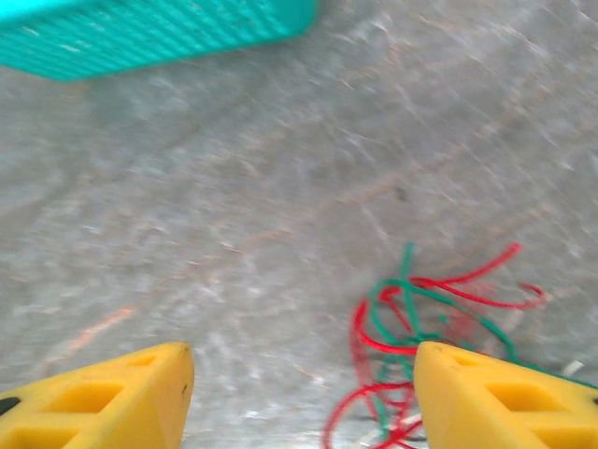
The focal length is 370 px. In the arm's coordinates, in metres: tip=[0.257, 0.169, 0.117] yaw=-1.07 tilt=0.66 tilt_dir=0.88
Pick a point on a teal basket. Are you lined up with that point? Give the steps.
Teal basket: pixel (59, 39)
Where the gripper would land if lowered vertically: (357, 316)
Gap right in the picture ≈ -0.142 m
Gap up in the picture ≈ 0.141 m
Picture right, in the arm's axes = (cos(yaw), sin(yaw)) = (cos(-1.07), sin(-1.07)) = (0.480, -0.877)
Picture up, in the arm's axes = (-sin(yaw), cos(yaw)) = (0.877, 0.480)
Move = gap right × picture right + gap up × picture up = -0.142 × (0.480, -0.877) + 0.141 × (0.877, 0.480) = (0.055, 0.192) m
Target = tip + move = (0.257, 0.169) + (0.055, 0.192) = (0.312, 0.361) m
Length of the move = √(0.055² + 0.192²) = 0.200 m
Lined up (within 0.02 m)? 0.200 ≥ 0.02, so no
